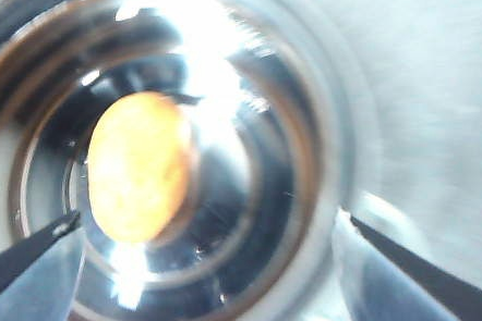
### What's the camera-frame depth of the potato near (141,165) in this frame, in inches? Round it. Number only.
10

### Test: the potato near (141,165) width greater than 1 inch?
Yes

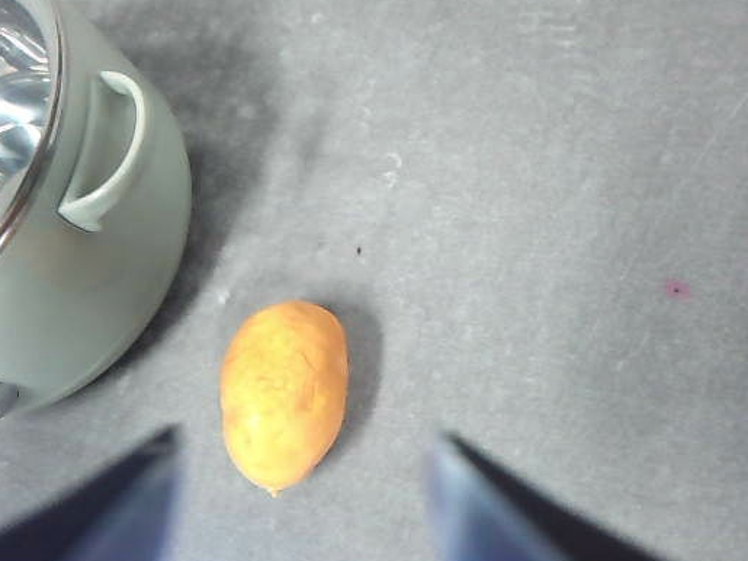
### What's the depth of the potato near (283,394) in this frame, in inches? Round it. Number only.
12

